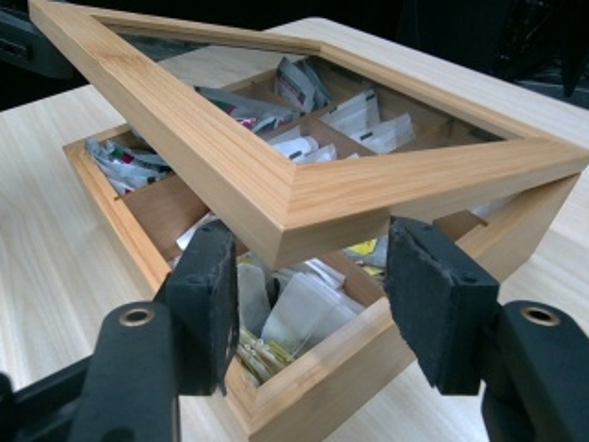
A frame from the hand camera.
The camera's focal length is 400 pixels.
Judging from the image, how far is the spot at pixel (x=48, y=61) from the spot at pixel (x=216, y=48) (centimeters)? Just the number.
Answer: 11
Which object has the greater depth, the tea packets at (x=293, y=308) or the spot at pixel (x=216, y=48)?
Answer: spot at pixel (x=216, y=48)
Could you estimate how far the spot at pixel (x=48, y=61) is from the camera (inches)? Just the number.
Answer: 8
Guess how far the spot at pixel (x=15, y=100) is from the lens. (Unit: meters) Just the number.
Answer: 0.77
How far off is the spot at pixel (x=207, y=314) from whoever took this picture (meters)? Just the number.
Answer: 0.07
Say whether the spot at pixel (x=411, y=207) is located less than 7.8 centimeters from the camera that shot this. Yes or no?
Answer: no
